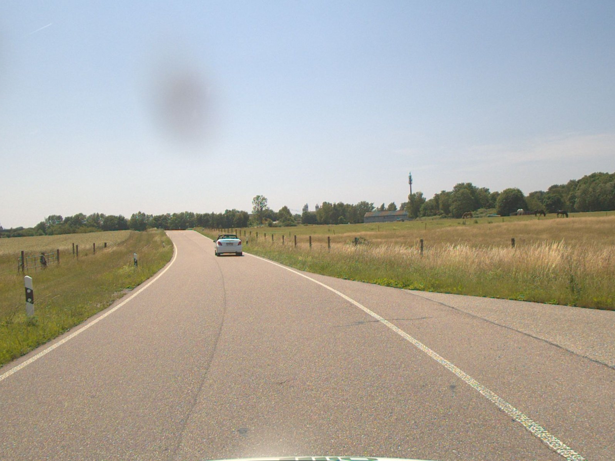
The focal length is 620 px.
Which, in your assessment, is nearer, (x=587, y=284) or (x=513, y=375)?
(x=513, y=375)

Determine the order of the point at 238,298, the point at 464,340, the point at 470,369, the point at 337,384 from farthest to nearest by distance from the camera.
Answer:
the point at 238,298 > the point at 464,340 > the point at 470,369 > the point at 337,384

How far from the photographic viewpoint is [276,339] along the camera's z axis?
9.03 metres

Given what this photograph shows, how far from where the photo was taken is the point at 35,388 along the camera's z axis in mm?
6918

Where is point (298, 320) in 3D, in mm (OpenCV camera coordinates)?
(-169, 1519, 11001)

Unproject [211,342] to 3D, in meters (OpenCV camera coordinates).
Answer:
(-1.38, 1.53, 8.87)

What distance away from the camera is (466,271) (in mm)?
17228

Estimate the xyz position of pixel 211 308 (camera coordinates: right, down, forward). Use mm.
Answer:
(-2056, 1584, 13239)

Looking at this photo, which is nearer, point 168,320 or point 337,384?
point 337,384

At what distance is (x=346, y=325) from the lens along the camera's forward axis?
10.2m

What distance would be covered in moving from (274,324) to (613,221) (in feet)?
234

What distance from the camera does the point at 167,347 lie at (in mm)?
8741

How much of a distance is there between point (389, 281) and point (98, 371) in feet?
39.4

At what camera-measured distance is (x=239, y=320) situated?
36.5 ft

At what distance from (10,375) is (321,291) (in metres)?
9.43

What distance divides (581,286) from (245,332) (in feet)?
24.7

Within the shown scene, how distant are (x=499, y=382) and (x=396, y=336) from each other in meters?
2.86

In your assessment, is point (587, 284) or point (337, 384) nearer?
point (337, 384)

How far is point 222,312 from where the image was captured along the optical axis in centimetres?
1228

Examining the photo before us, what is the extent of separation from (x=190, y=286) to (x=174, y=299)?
144 inches

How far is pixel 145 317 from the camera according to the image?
12.5 meters

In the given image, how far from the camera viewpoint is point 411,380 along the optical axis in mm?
6385

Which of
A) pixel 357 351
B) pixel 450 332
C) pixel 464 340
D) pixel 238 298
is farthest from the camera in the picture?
pixel 238 298
